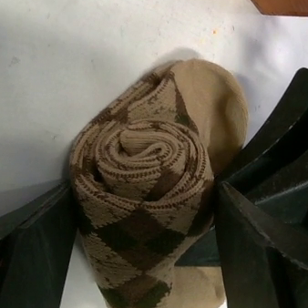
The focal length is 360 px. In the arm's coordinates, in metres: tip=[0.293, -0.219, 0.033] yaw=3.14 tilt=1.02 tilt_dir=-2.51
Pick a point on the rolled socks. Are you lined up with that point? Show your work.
Rolled socks: at (142, 189)
Going straight down, the gripper lands at: (100, 171)
Offset right in the image: about -0.010 m (measured parallel to the ground, though from here the point appears right of the landing spot)
Offset up in the image: about 0.006 m (measured parallel to the ground, though from here the point appears below the landing spot)
Image right, in the arm's axes = (cos(yaw), sin(yaw)) = (cos(3.14), sin(3.14)) = (-1.000, 0.002)
Image up, in the arm's axes = (-sin(yaw), cos(yaw)) = (-0.002, -1.000)
Move = offset right * image right + offset up * image up = -0.010 * (-1.000, 0.002) + 0.006 * (-0.002, -1.000) = (0.010, -0.006) m
Target = tip + move = (0.293, -0.219) + (0.010, -0.006) = (0.303, -0.225) m
Length of the move = sqrt(0.010^2 + (-0.006)^2) = 0.012 m
Lined up (within 0.02 m)? 0.012 < 0.02, so yes
